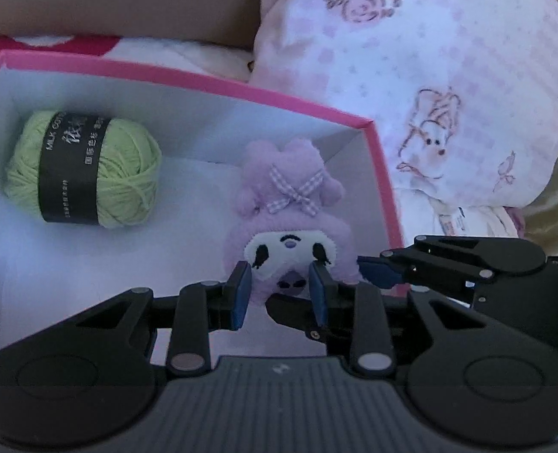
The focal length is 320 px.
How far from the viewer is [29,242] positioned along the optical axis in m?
0.180

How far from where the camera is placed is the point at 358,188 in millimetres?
262

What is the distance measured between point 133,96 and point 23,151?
0.084 m

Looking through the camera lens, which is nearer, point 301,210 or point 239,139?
point 301,210

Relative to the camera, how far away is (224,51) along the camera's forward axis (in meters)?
0.309

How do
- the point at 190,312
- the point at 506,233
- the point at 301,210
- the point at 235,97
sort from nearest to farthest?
the point at 190,312 → the point at 301,210 → the point at 235,97 → the point at 506,233

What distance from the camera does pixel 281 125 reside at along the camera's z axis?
231mm

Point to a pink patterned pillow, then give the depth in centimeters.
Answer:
(425, 60), 26.9 centimeters

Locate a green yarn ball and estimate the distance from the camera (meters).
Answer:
[83,175], 0.164 meters

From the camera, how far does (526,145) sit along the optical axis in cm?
38.4

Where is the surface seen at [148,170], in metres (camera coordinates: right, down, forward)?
(-0.085, -0.035, 0.192)

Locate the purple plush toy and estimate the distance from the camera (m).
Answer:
(288, 226), 0.147 m

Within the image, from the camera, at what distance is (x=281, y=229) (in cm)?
14.6

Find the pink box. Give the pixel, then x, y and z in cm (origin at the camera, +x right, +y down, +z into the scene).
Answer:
(173,75), at (-6.5, -9.1, 17.0)

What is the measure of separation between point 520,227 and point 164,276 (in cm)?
65.6

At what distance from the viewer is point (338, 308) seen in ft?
0.336

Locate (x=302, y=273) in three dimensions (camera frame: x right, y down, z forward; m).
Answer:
(0.011, 0.023, 0.151)

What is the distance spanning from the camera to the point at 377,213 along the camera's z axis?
243mm

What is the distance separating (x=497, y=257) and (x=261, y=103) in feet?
0.603

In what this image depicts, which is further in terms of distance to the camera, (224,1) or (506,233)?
(506,233)

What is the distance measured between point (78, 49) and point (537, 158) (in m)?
0.668
